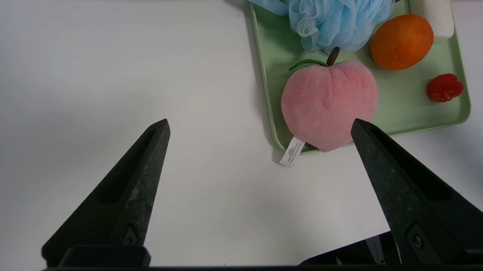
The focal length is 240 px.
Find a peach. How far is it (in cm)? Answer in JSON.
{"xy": [328, 105], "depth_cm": 26.4}
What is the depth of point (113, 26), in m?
0.292
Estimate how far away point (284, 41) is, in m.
0.347
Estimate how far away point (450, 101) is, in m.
0.419
